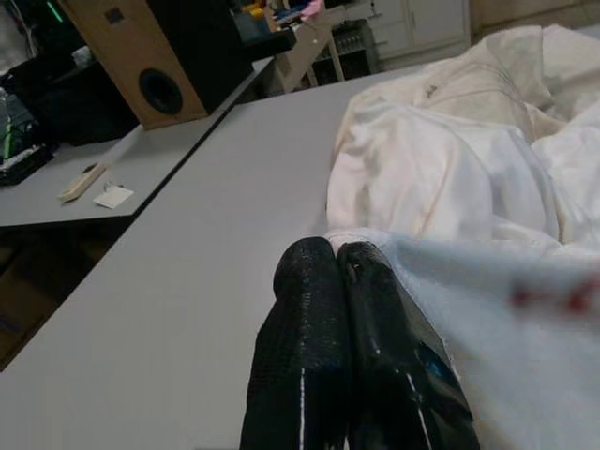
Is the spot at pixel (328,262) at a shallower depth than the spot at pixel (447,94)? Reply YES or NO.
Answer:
YES
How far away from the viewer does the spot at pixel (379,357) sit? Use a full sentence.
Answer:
The camera is separated from the spot at pixel (379,357) by 5.7 cm.
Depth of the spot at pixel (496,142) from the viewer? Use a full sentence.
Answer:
The camera sees the spot at pixel (496,142) at a depth of 28.2 cm.
